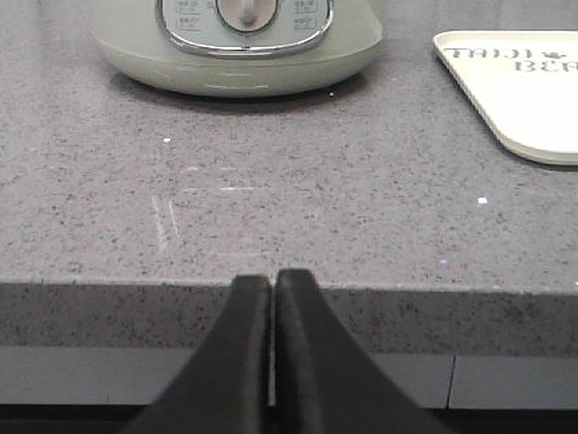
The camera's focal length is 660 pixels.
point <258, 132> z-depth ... 45.0 cm
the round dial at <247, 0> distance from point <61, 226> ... 18.6 cm
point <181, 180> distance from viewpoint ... 38.8 cm
